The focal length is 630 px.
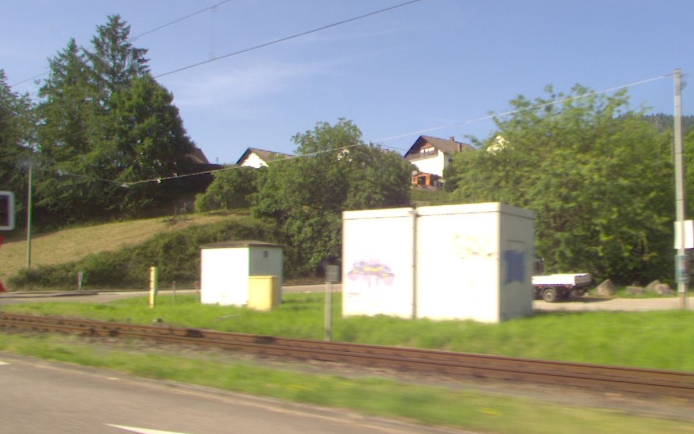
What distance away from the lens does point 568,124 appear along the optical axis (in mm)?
35730

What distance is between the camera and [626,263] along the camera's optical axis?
4055cm

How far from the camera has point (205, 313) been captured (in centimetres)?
2081

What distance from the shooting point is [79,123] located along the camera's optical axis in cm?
6905

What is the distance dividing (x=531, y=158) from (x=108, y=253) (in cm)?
3256

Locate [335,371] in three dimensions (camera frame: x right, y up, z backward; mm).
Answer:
(-152, -1981, -8399)

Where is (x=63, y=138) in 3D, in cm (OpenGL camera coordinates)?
(-2790, 737, -6708)

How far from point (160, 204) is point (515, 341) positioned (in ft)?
199

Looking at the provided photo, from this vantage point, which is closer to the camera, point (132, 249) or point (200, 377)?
point (200, 377)

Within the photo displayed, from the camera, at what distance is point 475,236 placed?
16149 mm

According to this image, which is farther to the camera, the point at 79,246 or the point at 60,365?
the point at 79,246

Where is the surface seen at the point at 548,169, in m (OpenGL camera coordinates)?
(10.97, 2.49, -33.52)

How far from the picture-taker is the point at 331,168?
195 feet

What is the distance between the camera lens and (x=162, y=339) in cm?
1365

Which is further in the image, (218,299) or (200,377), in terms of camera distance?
(218,299)

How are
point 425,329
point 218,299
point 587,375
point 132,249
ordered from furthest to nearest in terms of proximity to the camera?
point 132,249 → point 218,299 → point 425,329 → point 587,375

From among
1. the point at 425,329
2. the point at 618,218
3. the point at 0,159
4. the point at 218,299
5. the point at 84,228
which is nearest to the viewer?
the point at 425,329

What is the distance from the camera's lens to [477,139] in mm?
38682

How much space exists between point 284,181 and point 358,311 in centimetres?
4142

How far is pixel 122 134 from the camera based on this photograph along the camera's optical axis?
65.7 metres

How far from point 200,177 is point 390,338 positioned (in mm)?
60858

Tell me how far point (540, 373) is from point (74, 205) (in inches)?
2621

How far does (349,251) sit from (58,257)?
130 ft
